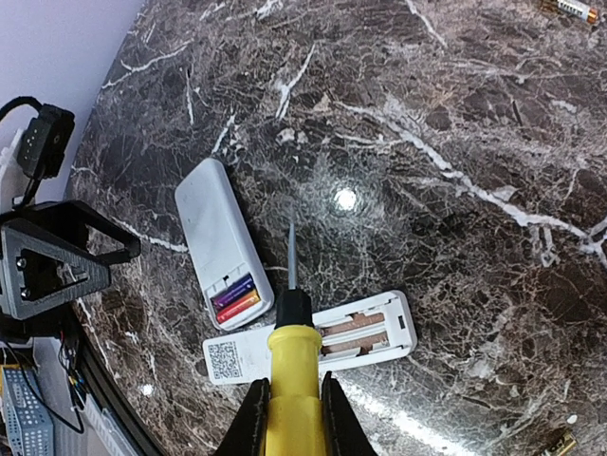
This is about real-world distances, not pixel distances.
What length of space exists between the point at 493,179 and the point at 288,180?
136mm

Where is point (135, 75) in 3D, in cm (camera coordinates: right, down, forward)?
(-24.2, -23.2, 41.6)

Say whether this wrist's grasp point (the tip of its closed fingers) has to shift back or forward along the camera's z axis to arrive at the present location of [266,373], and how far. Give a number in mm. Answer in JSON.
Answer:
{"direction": "forward", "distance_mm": 97}

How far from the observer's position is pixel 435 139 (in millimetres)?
176

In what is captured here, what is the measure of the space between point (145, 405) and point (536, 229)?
1.243 feet

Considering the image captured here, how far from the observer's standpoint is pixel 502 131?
0.506 feet

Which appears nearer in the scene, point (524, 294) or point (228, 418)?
point (524, 294)

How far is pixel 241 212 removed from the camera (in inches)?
9.80

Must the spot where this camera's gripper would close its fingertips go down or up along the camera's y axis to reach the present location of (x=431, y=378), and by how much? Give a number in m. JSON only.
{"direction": "down", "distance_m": 0.031}

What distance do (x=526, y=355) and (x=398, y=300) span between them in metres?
0.079

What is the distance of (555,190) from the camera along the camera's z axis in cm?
13.5

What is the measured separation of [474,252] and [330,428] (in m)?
0.132

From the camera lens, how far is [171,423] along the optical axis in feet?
0.874

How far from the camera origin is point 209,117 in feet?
0.955

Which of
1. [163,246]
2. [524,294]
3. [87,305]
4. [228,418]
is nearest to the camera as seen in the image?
[524,294]

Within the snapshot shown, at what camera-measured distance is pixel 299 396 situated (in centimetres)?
8.1

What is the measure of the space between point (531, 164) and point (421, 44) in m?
0.109

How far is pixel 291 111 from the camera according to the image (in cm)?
23.8

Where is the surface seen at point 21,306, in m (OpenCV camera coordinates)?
(-0.180, 0.051, 0.158)

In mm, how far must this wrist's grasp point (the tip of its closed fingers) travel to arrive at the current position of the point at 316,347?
17

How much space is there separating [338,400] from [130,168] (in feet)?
1.244

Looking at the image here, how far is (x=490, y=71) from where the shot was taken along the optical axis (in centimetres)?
15.9

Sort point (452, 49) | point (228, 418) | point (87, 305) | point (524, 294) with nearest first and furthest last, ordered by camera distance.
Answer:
point (524, 294) < point (452, 49) < point (228, 418) < point (87, 305)

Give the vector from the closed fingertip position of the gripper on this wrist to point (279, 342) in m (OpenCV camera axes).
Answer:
(-0.005, -0.015, 0.007)

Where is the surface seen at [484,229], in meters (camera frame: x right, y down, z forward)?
(0.102, 0.000, 0.155)

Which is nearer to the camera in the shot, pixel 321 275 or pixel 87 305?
pixel 321 275
